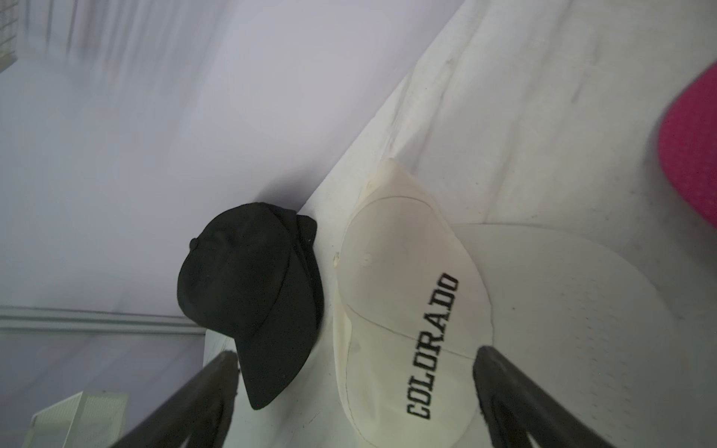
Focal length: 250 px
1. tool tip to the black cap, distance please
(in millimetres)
Around 245 mm, I'd say.
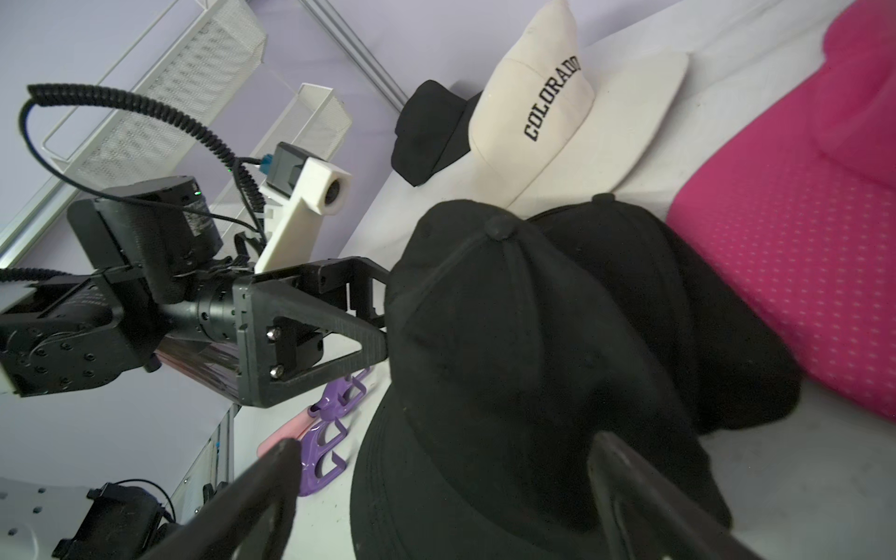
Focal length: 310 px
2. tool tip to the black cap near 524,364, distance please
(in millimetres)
Around 49 mm, I'd say.
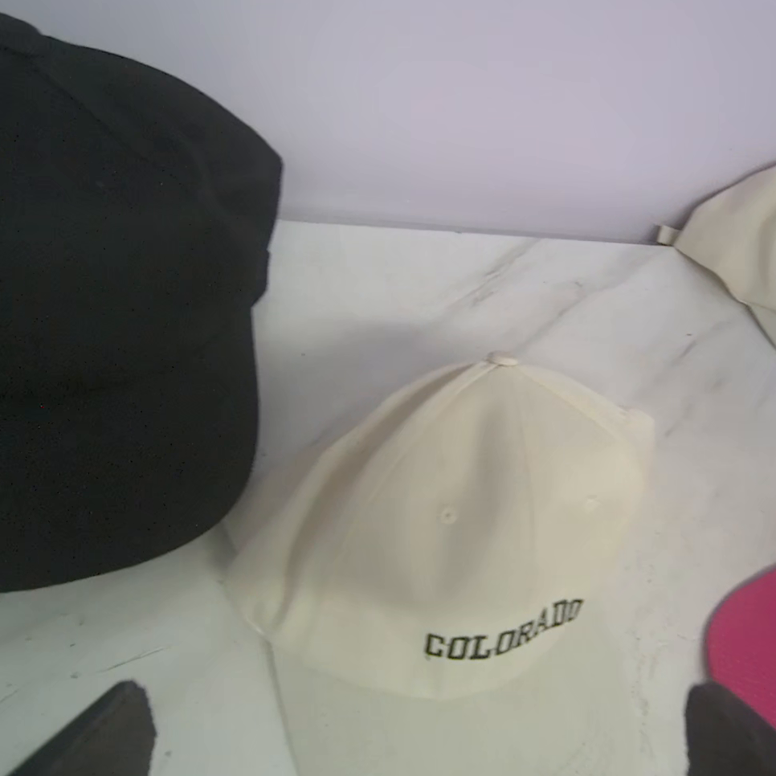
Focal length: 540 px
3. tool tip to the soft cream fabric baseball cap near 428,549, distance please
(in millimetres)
Around 130 mm, I'd say.
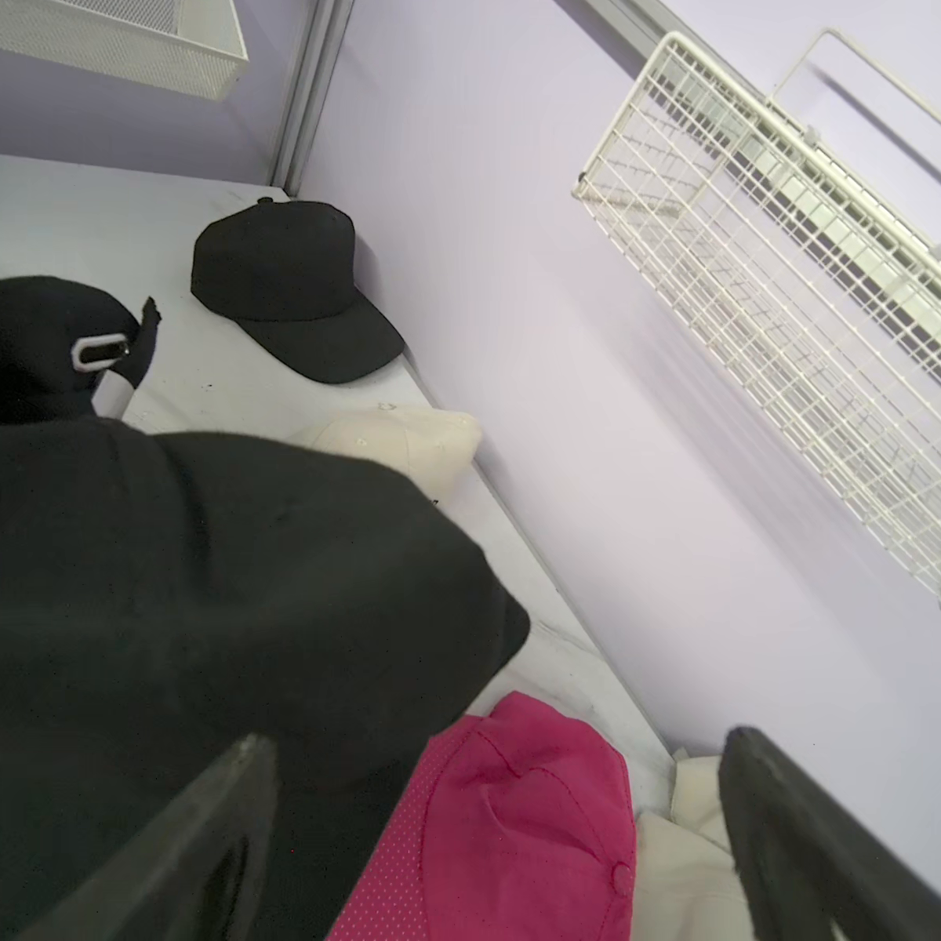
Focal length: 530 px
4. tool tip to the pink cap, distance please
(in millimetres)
Around 289 mm, I'd say.
